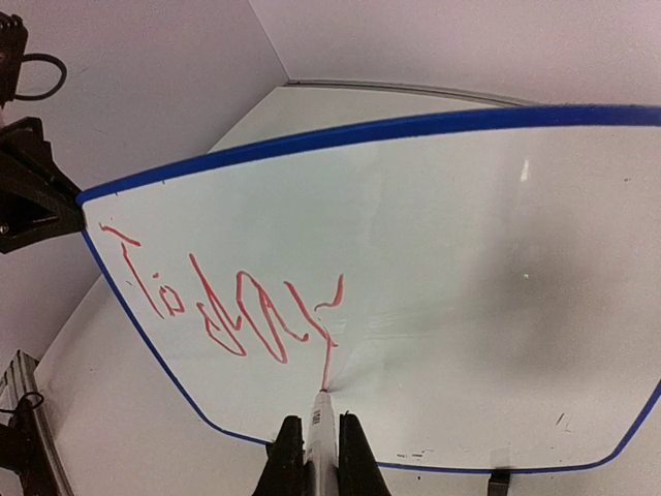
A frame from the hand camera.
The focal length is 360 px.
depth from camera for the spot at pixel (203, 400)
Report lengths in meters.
0.235 m
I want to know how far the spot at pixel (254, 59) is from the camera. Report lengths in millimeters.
626 mm
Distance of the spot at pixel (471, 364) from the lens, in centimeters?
13.4 cm
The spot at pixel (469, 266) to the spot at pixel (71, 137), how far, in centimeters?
56.2 cm
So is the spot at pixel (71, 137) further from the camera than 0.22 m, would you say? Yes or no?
yes
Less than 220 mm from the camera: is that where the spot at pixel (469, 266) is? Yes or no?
yes
